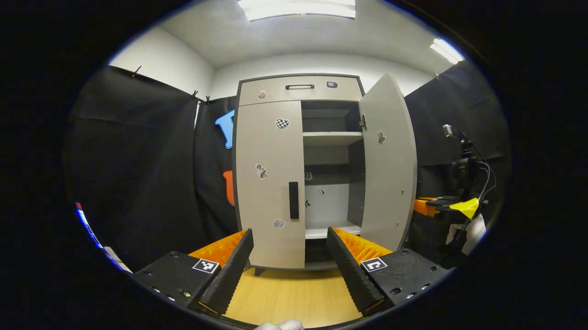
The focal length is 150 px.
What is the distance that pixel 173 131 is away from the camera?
2.317 ft

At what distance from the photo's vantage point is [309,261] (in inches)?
22.05

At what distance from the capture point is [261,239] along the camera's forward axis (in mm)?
497

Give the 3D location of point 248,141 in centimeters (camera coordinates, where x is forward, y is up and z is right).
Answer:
(49.5, 10.0, -15.9)

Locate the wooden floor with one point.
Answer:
(294, 298)

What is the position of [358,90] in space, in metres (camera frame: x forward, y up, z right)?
(0.489, 0.364, 0.274)

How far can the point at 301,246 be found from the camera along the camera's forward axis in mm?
491

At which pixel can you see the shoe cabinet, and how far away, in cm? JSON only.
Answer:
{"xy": [298, 91], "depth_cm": 49.8}

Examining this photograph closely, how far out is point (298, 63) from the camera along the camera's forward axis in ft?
4.43

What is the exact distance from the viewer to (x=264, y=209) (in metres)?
0.49

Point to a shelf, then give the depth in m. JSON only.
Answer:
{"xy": [331, 137], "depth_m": 0.537}

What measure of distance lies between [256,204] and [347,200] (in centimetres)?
52.0

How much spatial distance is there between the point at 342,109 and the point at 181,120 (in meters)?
1.03

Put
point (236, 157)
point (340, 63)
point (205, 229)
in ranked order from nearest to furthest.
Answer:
point (236, 157)
point (205, 229)
point (340, 63)

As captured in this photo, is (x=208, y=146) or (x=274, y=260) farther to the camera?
(x=208, y=146)

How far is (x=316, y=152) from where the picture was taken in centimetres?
77.1

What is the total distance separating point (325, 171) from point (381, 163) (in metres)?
0.42

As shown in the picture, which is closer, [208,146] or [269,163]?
[269,163]

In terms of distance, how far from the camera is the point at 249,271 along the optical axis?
0.57 metres

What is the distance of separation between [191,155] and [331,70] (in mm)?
1741
